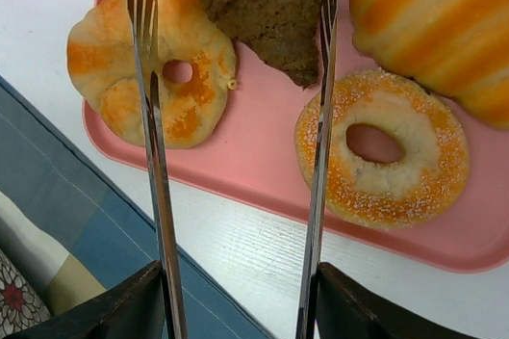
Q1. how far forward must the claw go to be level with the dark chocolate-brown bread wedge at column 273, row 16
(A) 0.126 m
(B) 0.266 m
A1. A

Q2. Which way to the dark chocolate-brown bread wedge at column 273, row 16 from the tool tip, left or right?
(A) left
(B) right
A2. B

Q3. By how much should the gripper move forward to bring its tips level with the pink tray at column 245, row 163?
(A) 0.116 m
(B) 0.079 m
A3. A

